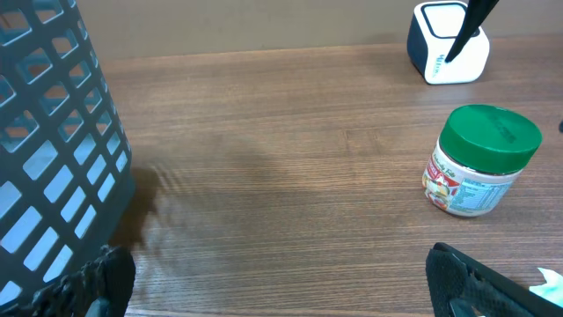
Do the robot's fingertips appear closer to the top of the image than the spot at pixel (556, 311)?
yes
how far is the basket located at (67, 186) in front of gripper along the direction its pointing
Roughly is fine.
around 103 mm
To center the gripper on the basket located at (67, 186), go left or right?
left
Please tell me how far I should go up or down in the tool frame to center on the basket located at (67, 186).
35 mm down
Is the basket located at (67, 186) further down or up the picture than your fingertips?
up
